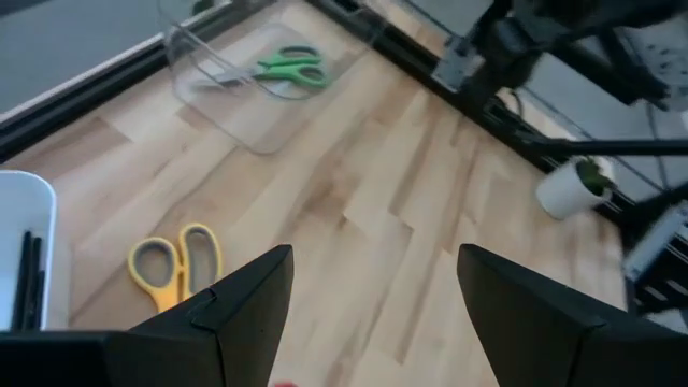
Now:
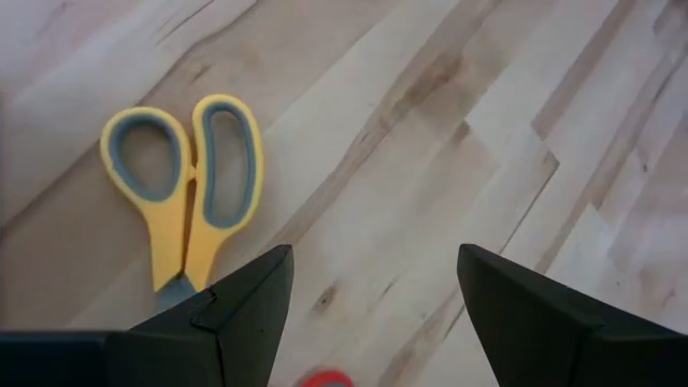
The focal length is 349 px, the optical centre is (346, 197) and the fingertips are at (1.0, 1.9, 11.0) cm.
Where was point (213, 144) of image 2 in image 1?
[191, 251]
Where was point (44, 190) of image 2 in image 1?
[93, 294]
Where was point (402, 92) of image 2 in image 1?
[300, 207]
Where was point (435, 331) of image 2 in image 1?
[355, 350]
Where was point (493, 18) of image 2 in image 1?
[347, 158]
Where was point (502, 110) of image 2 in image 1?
[365, 204]
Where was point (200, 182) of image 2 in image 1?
[186, 272]
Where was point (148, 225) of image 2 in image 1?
[156, 302]
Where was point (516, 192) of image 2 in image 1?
[388, 250]
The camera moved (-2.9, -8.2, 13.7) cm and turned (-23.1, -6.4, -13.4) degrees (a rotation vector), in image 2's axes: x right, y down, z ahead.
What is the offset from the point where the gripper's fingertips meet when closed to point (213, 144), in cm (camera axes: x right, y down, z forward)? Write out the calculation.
Same point in image 1: (191, 251)
Lens distortion: small
Without the rotation = (191, 251) rotated by (23.1, 6.4, 13.4) degrees = (239, 76)
Disparity in y = 76 - 144 = -68 px
Pixels from centre = 76 - 197 = -121 px
Depth = (focal length * move down - pixels from centre * move ahead) / disparity = (349 * (-8.2) - (-121) * 13.7) / (-68) = (-2861.8 - (-1657.7)) / (-68) = -1204.1 / (-68) = 17.7 cm
Right of the camera = (x - centre x) * depth / focal length = (213 - 346) * 17.7 / 349 = -6.7 cm
Down from the camera = (y - centre y) * depth / focal length = (144 - 197) * 17.7 / 349 = -2.7 cm
From the fingertips = (right, down, depth) - fingertips = (-6.7, -2.7, 17.7) - (1.0, 1.9, 11.0) = (-7.7, -4.6, 6.7) cm
Is that point where the fingertips would close? no
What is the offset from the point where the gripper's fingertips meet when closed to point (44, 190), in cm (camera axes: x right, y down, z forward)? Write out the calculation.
Same point in image 1: (93, 294)
Lens distortion: small
Without the rotation = (93, 294) rotated by (23.1, 6.4, 13.4) degrees = (149, 97)
Disparity in x = 149 - 44 = 105 px
Pixels from centre = 149 - 346 = -197 px
Depth = (focal length * move right - pixels from centre * move ahead) / disparity = (349 * (-2.9) - (-197) * 13.7) / 105 = (-1012.1 - (-2698.9)) / 105 = 1686.8 / 105 = 16.1 cm
Right of the camera: about -14.1 cm
Down from the camera: about -0.3 cm
From the fingertips = (right, down, depth) - fingertips = (-14.1, -0.3, 16.1) - (1.0, 1.9, 11.0) = (-15.1, -2.2, 5.1) cm
Is that point where the fingertips would close? no
